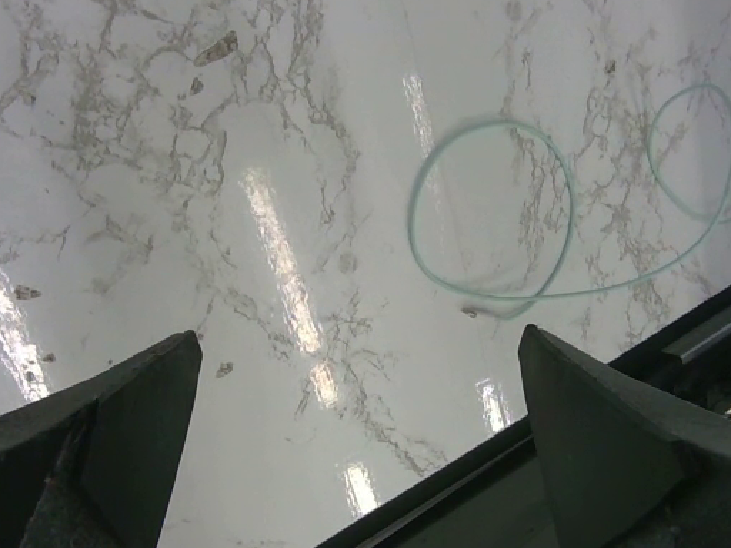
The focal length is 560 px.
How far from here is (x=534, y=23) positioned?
36.4cm

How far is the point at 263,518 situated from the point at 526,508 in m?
0.216

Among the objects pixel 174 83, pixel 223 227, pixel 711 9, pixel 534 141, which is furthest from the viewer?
pixel 711 9

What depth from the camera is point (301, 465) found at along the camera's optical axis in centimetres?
34.2

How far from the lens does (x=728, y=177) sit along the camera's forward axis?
0.490m

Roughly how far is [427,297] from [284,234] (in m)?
0.106

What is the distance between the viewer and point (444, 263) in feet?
1.197

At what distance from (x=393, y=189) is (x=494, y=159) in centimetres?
7.9

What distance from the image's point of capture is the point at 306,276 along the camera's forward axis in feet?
1.053

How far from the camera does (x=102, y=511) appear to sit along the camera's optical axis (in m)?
0.095

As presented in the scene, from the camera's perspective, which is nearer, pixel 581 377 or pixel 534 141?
pixel 581 377

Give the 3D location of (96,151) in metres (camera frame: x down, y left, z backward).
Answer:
(-0.057, 0.127, -0.261)

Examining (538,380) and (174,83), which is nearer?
(538,380)

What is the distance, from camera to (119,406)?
101 mm

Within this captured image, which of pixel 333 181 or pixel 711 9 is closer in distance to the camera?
pixel 333 181

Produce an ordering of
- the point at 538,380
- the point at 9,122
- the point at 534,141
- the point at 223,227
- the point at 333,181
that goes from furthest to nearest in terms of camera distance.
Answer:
the point at 534,141 → the point at 333,181 → the point at 223,227 → the point at 9,122 → the point at 538,380

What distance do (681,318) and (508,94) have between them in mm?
282

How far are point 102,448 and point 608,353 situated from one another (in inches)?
17.23

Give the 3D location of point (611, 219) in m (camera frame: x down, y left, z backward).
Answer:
(-0.042, -0.190, -0.430)

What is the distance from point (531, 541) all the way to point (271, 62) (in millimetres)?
402

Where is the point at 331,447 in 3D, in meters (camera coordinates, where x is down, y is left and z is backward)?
(0.108, 0.021, -0.349)

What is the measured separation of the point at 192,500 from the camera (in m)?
0.313

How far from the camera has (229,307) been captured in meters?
0.303
